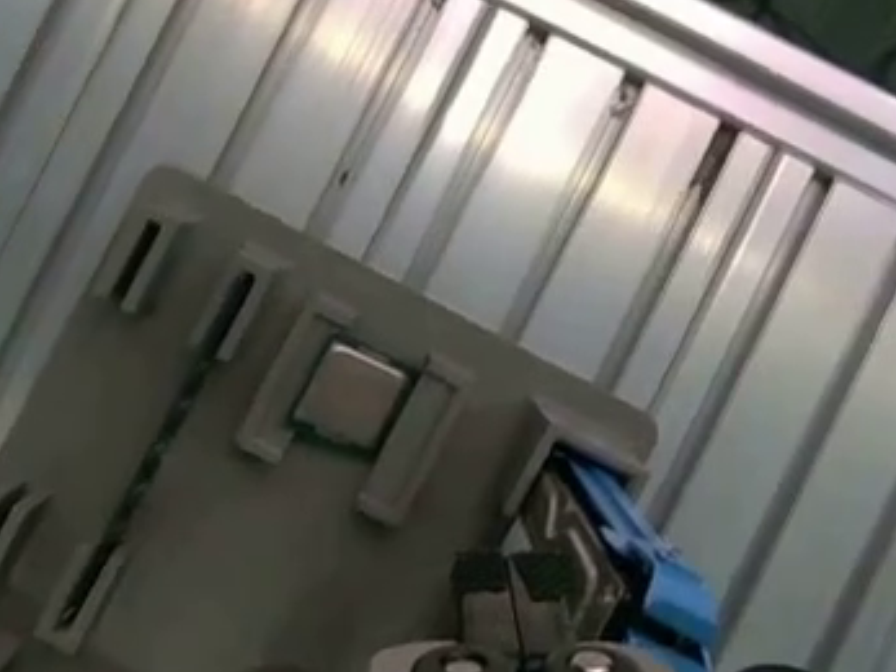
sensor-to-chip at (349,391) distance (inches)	14.1
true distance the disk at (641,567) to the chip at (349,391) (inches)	5.9
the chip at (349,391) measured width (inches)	1.2
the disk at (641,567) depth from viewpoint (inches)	9.0
